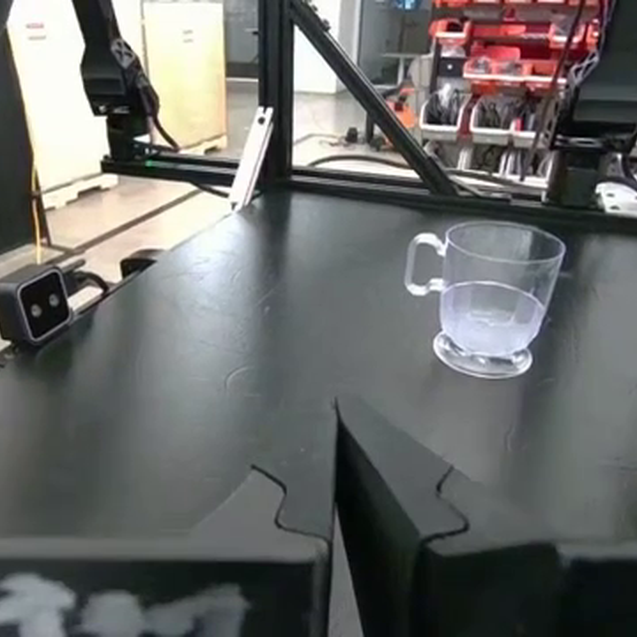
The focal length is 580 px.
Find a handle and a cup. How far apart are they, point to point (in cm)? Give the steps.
Handle: pixel (427, 239), depth ≈ 38.7 cm
Cup: pixel (506, 321), depth ≈ 36.2 cm
Offset in the image plane ≈ 7.0 cm
Depth offset = 38.7 − 36.2 = 2.5 cm
Distance = √(offset in the image plane² + depth offset²) = √(7.0² + 2.5²) = 7.4 cm
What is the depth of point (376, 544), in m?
0.07
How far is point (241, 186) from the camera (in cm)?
68.2
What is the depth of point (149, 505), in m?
0.28
